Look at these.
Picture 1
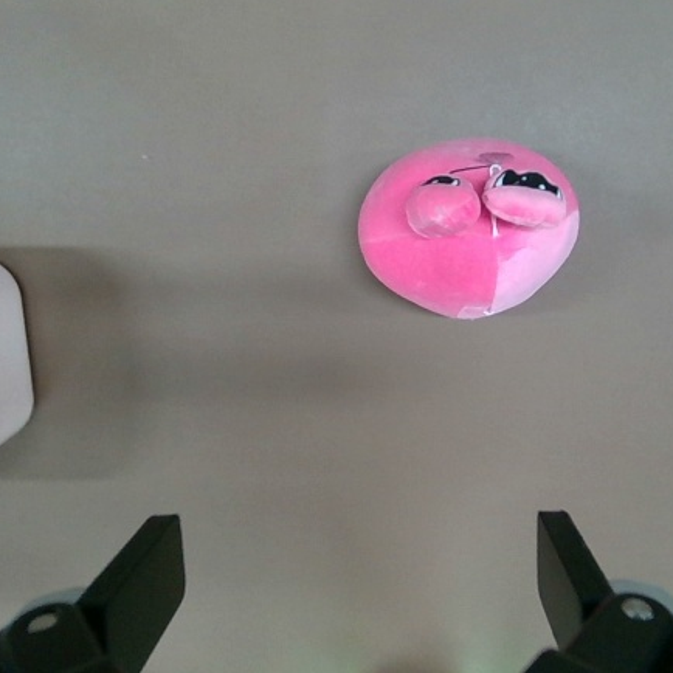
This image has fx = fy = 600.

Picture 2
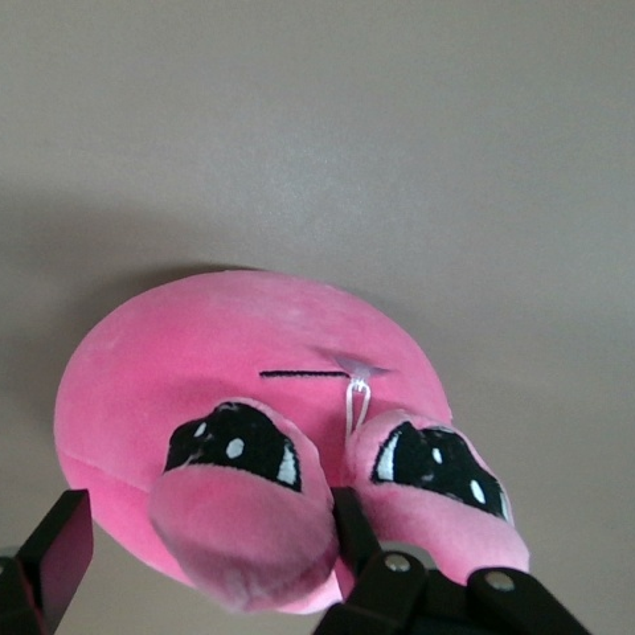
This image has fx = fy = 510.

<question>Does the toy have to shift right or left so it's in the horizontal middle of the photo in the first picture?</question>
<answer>left</answer>
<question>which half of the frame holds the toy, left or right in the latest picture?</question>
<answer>left</answer>
